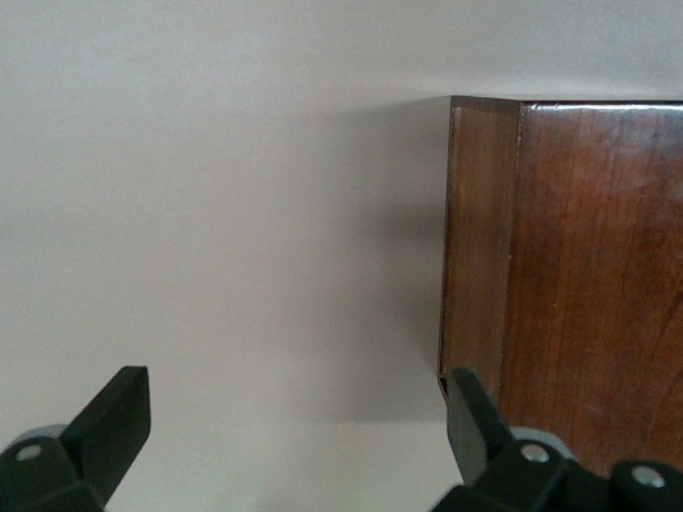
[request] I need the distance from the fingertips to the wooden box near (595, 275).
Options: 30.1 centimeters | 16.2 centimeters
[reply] 30.1 centimeters
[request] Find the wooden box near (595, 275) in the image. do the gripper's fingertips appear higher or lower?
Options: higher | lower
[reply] lower
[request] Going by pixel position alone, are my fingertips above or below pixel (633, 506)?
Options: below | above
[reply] above
